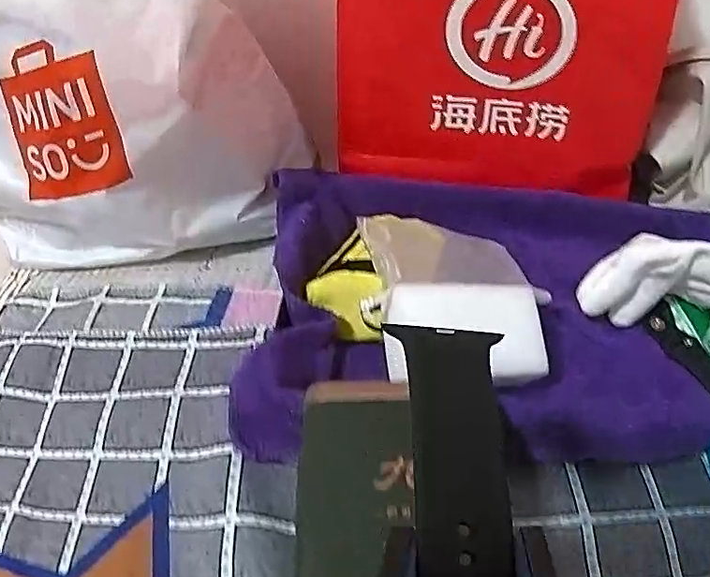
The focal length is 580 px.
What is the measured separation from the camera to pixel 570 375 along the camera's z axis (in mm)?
308

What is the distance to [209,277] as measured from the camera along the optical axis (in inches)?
15.35

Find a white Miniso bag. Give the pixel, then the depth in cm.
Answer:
(118,55), 28.2 cm

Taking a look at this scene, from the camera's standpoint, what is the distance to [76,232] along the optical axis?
14.71 inches

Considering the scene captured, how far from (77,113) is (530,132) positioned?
0.979ft

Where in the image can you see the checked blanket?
(52, 421)

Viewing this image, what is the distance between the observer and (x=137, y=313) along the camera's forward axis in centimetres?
36.2

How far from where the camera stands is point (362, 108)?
1.302ft

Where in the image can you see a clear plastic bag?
[436,257]

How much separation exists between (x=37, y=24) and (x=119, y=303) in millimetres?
191

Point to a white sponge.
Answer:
[474, 318]

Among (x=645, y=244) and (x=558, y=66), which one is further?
(x=558, y=66)

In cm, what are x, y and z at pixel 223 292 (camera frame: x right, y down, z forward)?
(-8.8, 0.1, 37.8)

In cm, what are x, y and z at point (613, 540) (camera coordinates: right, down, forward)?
(12.1, 11.7, 23.4)

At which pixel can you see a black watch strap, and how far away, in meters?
(455, 497), 0.112 meters

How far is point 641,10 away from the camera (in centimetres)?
32.3

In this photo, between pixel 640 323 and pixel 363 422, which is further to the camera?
pixel 640 323

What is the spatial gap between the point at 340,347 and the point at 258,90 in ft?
0.589

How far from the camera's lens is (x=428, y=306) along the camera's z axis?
28.3 centimetres

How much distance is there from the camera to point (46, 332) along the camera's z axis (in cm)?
34.9

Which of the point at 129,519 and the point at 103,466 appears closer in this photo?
the point at 129,519

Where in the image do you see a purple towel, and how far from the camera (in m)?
(614, 383), 0.300 m

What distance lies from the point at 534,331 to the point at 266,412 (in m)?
0.143
